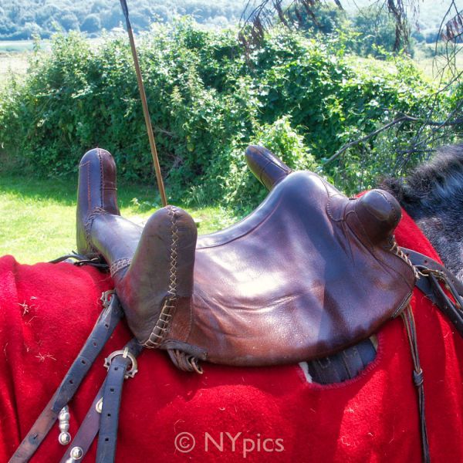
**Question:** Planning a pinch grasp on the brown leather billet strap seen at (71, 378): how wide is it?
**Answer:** 2.3 centimeters

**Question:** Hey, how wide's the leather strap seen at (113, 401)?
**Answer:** 2.5 centimeters

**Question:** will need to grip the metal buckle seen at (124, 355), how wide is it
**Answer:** 4.3 centimeters

